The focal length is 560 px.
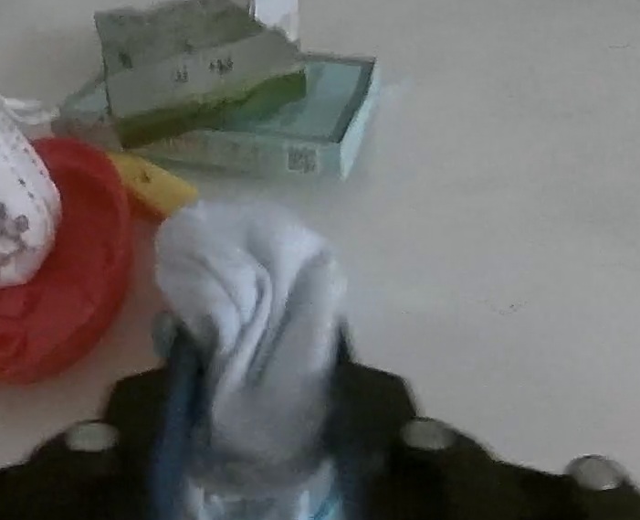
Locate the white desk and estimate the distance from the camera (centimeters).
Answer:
[621,237], 14.9 centimeters

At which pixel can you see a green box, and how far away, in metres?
(202, 64), 0.154 metres

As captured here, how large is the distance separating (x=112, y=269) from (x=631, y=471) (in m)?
0.14

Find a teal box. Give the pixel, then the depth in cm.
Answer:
(301, 137), 15.3 cm

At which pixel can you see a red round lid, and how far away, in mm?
(18, 319), 146 mm

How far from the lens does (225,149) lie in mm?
155

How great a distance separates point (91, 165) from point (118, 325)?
0.155ft

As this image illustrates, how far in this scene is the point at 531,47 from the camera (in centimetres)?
19.7

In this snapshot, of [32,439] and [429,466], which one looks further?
[32,439]

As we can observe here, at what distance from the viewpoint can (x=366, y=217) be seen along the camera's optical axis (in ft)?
0.54

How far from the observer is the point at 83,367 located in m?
0.14

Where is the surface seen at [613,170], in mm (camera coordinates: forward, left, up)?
(162, -95, 26)

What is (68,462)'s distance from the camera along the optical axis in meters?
0.07

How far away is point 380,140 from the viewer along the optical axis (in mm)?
179

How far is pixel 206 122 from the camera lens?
0.487 ft

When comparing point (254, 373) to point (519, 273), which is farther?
point (519, 273)

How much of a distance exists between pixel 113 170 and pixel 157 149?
14 mm

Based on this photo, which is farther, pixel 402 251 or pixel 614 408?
pixel 402 251

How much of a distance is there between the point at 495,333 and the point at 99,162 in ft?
0.39

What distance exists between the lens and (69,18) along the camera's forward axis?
0.811 feet

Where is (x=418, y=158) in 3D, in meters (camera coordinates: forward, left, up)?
(0.173, -0.031, 0.031)
